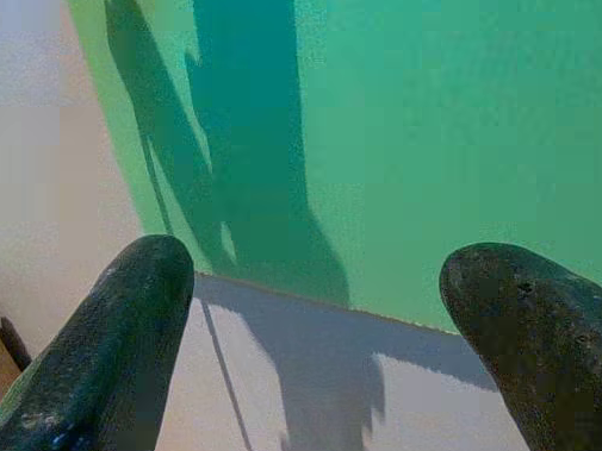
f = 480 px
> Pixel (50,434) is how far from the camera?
around 54 mm
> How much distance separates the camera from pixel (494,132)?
around 190 mm
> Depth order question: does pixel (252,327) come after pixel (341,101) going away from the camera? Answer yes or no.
yes
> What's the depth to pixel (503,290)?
around 83 mm
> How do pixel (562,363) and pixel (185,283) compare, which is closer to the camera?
pixel (562,363)
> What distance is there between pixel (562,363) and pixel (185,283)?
around 66 mm
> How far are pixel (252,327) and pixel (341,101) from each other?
around 205 mm
